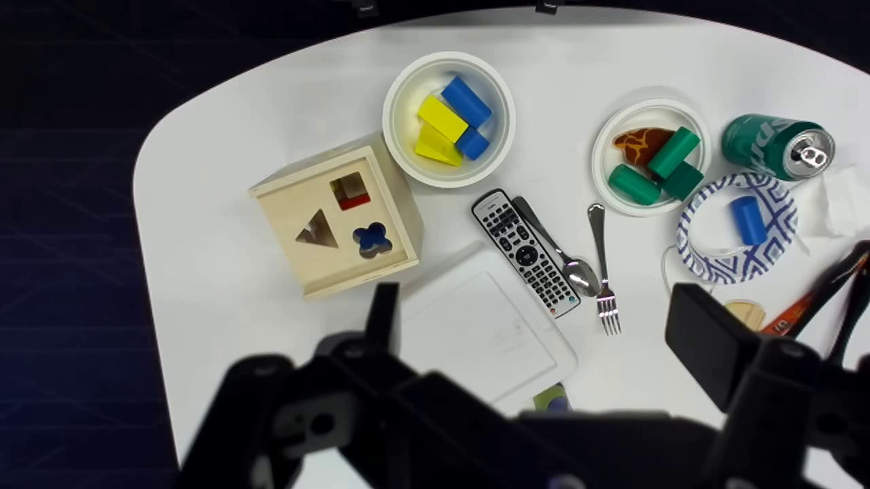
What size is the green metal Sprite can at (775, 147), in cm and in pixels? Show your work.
Physical size ≈ 12.4 cm
Opposite edges: (722, 140), (833, 156)
Apparent size = √((833 − 722)² + (156 − 140)²) = 112 px
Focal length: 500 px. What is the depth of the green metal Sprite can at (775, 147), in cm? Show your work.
Depth = focal length × physical size ÷ apparent size = 500 × 12.4 ÷ 112 = 55.4 cm
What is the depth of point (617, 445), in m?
0.089
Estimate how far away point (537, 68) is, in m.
0.615
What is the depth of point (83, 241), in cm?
160.2
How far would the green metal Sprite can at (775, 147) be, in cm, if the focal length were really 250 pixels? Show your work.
Depth = focal length × physical size ÷ apparent size = 250 × 12.4 ÷ 112 = 27.7 cm
